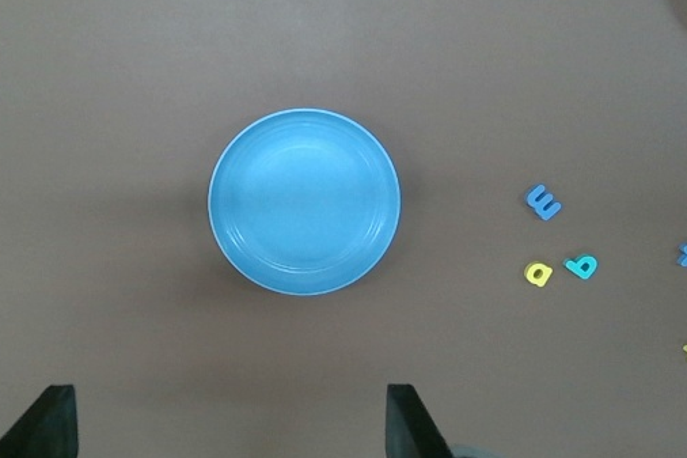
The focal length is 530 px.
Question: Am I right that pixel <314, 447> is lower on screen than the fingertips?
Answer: yes

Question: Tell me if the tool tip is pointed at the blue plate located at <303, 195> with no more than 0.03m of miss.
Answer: no

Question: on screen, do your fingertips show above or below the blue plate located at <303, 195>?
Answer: below

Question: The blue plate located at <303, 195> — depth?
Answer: 0.56m

